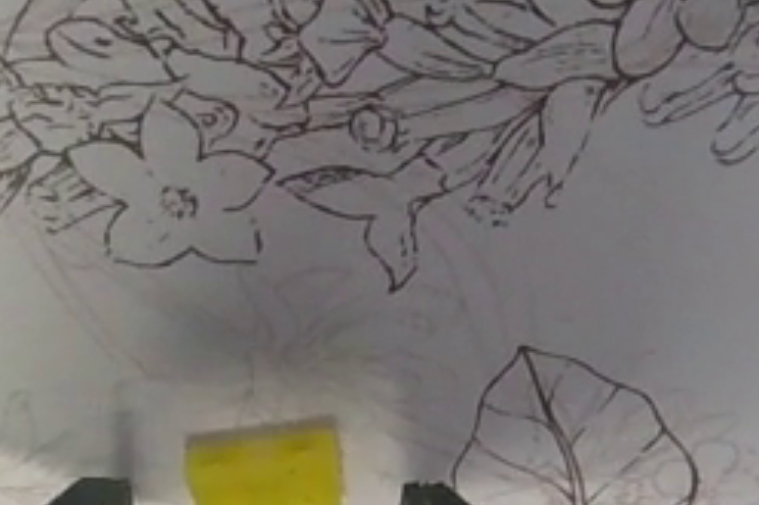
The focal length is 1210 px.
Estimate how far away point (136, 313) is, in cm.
14.1
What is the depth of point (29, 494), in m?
0.15
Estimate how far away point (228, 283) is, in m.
0.14
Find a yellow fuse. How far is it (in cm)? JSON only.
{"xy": [255, 478], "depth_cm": 15.1}
